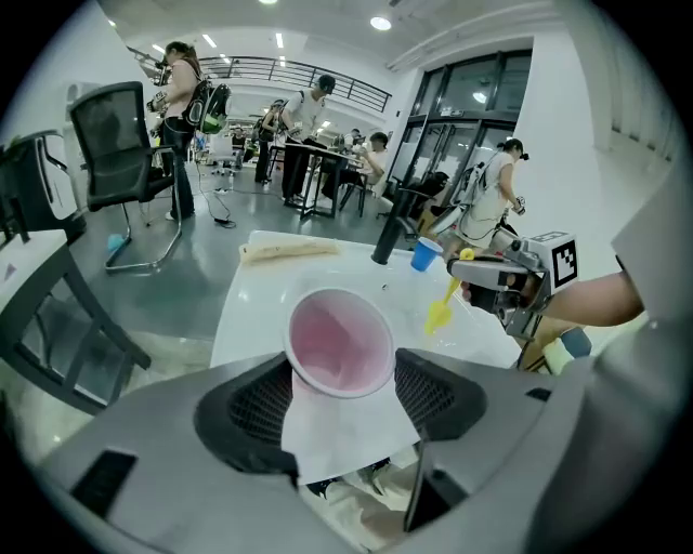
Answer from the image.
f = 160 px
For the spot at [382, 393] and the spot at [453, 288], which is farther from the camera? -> The spot at [453, 288]
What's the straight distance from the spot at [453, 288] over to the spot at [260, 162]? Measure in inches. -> 137.1 in
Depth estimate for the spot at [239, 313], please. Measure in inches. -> 7.6 in
